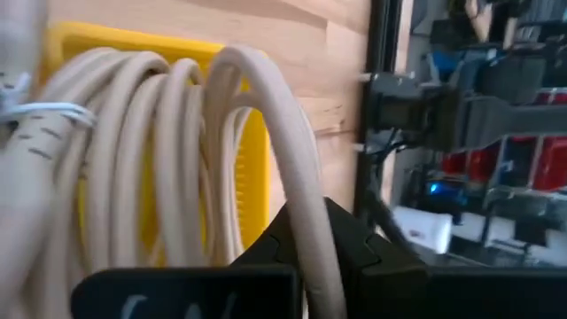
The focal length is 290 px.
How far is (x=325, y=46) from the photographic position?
35.1 centimetres

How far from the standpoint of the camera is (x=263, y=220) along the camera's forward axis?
8.18 inches

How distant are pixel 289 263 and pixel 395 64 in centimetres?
49.5

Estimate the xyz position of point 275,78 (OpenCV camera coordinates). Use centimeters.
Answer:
(-0.3, -2.3, 7.8)

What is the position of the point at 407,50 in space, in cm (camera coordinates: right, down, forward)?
(24.8, -22.7, 58.3)

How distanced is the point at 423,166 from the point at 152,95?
13.798 ft

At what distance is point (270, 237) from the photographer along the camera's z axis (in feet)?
0.24

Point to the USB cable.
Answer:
[168,159]

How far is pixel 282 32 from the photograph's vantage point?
0.29 meters

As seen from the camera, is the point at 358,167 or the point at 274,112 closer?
the point at 274,112

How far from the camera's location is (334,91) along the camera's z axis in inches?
15.20

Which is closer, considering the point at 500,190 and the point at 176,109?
the point at 176,109

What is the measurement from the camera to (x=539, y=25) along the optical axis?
3.42m

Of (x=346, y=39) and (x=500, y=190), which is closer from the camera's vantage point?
(x=346, y=39)

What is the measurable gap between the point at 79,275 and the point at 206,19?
0.20 meters

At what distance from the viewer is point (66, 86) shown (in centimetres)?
9.0

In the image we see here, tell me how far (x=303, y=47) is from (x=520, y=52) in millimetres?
4322

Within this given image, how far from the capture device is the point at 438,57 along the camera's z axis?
3346 mm
